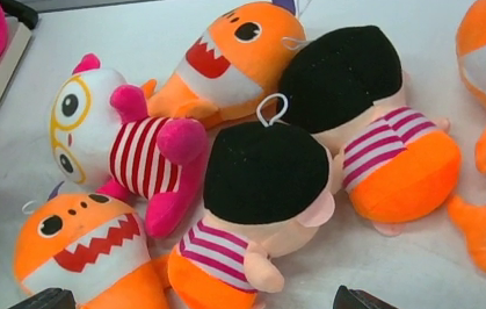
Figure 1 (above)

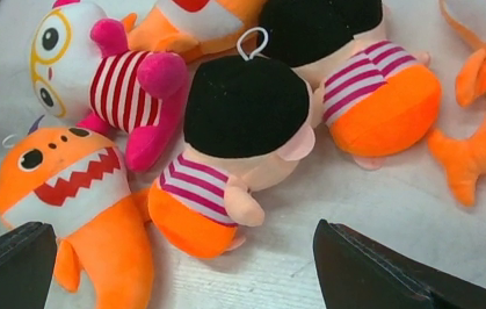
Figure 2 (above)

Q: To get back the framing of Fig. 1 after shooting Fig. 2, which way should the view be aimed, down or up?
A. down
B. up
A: B
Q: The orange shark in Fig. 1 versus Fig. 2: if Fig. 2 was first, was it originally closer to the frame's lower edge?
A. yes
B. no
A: B
